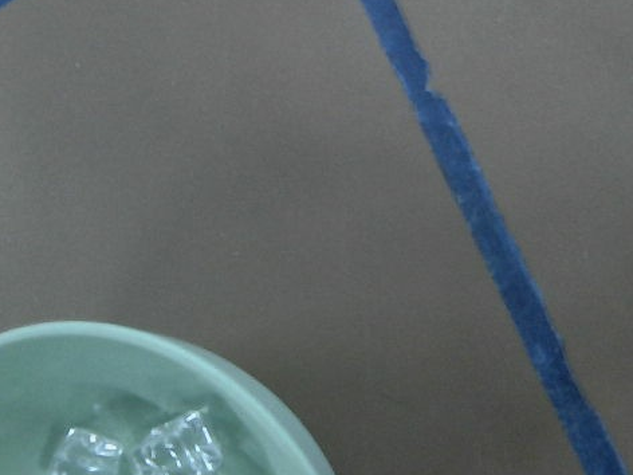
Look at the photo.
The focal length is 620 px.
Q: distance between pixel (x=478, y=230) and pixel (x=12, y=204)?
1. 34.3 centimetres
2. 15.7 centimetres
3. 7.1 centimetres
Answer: 2. 15.7 centimetres
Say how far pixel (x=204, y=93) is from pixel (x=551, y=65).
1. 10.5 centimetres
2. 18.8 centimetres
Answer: 1. 10.5 centimetres
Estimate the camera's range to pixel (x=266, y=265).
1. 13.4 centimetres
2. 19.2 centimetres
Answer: 2. 19.2 centimetres
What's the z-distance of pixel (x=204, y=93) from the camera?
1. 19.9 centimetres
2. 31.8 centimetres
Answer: 1. 19.9 centimetres
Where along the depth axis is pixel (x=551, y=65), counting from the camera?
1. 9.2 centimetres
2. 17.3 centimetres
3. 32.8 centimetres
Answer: 2. 17.3 centimetres
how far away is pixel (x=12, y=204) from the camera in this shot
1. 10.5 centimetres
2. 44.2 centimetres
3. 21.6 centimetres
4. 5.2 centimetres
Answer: 3. 21.6 centimetres
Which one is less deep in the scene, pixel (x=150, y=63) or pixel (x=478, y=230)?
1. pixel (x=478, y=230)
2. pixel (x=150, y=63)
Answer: 1. pixel (x=478, y=230)
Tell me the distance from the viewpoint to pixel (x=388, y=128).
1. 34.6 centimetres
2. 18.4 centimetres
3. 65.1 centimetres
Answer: 2. 18.4 centimetres
